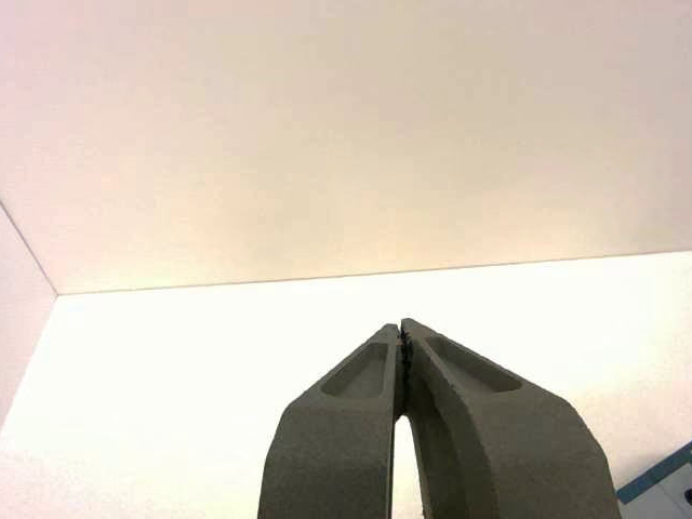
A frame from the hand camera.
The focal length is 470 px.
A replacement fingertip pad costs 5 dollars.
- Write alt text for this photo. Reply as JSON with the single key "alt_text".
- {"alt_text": "Closed dark gripper fingers in front of plain, pale surfaces, with a blue-edged item in the lower right corner."}
- Please report the distance between the lens and the point at [234, 333]. Tell me briefly.
- Looks like 562 mm.
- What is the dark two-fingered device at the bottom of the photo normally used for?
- Gripping and picking up objects
- Would you say the point at [292, 242] sits under 400 mm away from the camera? True or false?
- False
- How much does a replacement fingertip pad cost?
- A replacement fingertip pad costs 5 dollars.
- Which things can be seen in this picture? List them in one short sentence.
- There are two dark gripper fingers, plain pale surfaces, and part of a blue-edged item in the lower right corner.
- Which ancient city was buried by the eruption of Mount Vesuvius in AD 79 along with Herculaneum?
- Pompeii was buried by the eruption along with Herculaneum.
